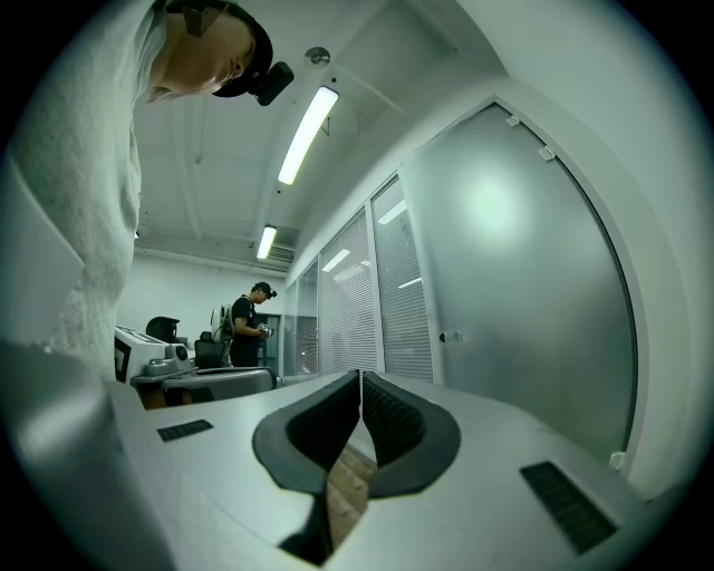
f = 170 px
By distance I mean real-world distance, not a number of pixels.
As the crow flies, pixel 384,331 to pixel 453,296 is 56cm.
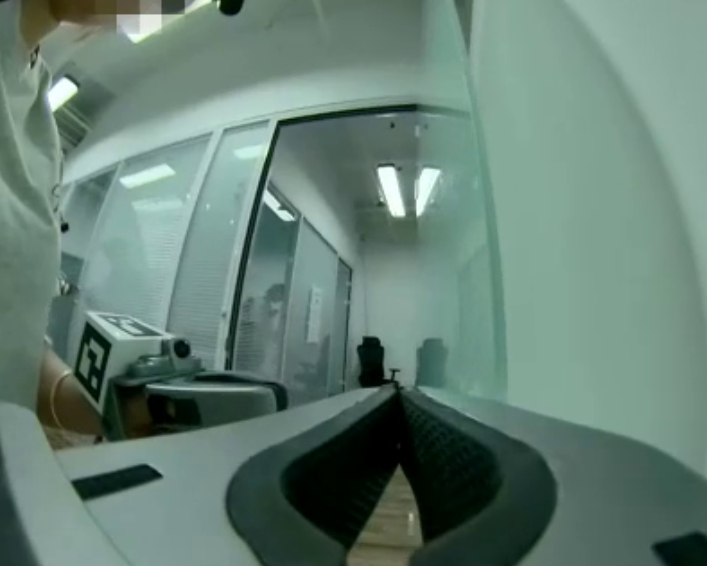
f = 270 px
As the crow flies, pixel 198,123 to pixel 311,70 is 91cm.
